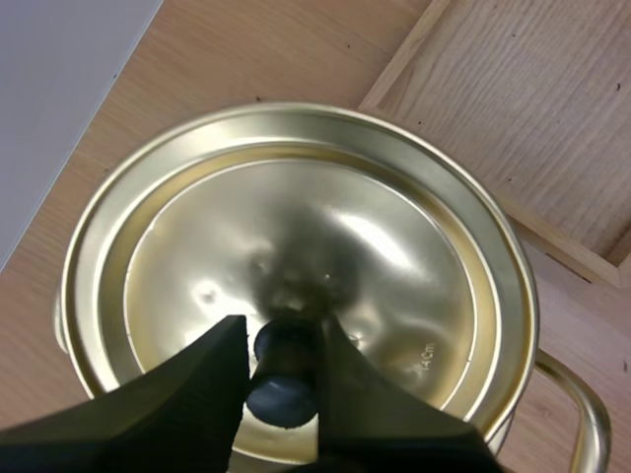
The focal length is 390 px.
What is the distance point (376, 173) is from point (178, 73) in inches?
6.96

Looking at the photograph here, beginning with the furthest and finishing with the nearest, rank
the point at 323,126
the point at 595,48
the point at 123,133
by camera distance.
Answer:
the point at 123,133 → the point at 595,48 → the point at 323,126

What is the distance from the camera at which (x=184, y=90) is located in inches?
9.51

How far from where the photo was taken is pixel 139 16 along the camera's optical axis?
0.243 m

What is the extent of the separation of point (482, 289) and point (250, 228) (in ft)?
0.272

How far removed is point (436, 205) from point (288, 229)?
0.050 metres

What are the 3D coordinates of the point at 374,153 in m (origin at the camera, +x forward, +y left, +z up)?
(0.124, -0.017, 0.025)

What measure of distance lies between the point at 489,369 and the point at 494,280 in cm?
3.3

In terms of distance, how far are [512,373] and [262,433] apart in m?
0.094

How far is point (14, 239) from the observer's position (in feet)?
0.852

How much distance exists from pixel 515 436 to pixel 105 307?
222 mm

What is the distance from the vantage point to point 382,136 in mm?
121

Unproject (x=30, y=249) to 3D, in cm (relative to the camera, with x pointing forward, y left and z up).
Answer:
(25.9, 19.7, -1.3)

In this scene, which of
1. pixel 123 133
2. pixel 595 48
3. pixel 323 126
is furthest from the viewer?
pixel 123 133

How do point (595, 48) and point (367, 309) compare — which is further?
point (595, 48)

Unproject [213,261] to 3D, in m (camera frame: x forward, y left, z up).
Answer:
(0.136, 0.038, -0.011)

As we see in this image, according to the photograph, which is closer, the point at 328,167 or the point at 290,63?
the point at 328,167

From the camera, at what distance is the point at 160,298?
0.139 metres

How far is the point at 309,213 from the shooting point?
13.1 centimetres

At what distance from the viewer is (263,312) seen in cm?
13.7

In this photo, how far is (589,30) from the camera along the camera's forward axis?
7.90 inches

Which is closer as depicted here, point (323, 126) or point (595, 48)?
point (323, 126)

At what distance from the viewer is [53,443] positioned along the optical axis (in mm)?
54
